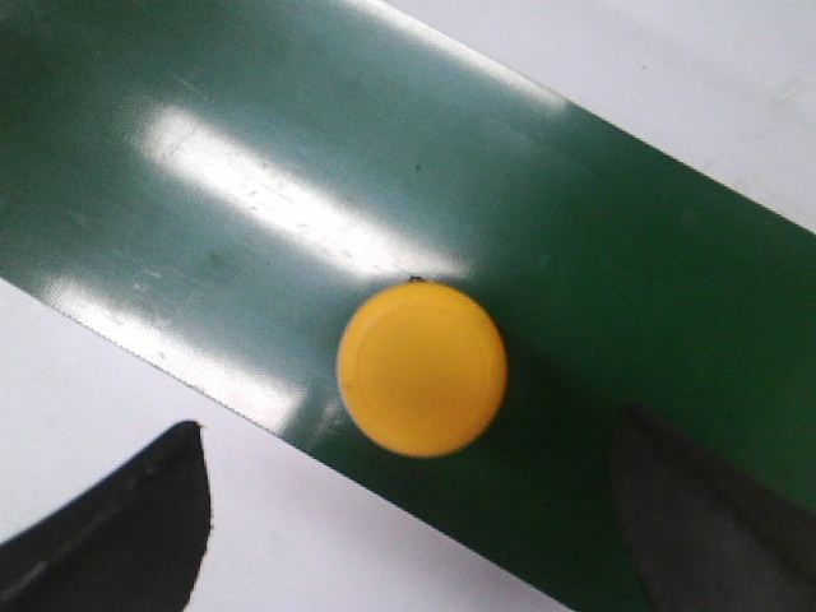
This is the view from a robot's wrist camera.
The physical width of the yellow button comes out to 4.1 cm.
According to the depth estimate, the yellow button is 15.1 cm from the camera.
